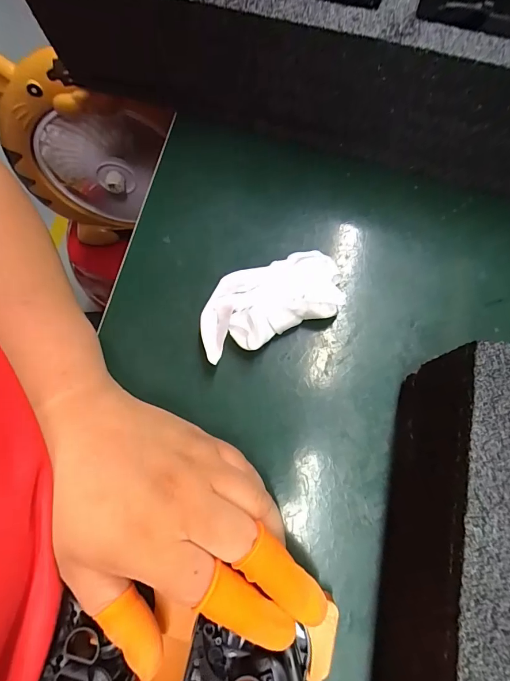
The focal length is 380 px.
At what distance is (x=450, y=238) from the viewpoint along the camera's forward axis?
258 mm

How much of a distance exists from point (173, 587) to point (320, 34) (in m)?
0.276

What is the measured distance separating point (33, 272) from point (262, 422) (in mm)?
161

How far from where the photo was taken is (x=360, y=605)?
0.668 ft

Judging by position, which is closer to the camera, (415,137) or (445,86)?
(445,86)

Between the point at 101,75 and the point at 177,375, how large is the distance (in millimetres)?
214

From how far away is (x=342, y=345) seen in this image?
24.0 centimetres

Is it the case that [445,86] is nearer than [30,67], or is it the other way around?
[445,86]

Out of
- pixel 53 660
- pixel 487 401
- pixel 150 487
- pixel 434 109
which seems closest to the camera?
pixel 487 401

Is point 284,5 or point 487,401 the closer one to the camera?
point 487,401

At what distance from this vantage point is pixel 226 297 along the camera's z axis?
225 millimetres

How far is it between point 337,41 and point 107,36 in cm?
14.0

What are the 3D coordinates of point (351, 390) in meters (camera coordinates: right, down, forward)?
(0.058, 0.031, 0.232)

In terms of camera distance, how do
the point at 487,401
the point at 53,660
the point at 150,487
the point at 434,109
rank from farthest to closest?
the point at 434,109 → the point at 53,660 → the point at 150,487 → the point at 487,401

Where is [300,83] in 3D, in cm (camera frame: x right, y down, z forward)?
(2.8, -15.8, 23.6)

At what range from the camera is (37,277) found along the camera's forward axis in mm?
223

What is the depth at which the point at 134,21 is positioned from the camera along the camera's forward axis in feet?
0.734

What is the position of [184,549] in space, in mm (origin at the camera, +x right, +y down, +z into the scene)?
(-30, 89, 163)

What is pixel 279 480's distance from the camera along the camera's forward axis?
221 mm

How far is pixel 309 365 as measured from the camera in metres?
0.238

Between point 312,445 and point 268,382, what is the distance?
0.149 ft

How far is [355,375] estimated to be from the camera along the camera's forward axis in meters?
0.235

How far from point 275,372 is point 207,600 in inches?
4.81
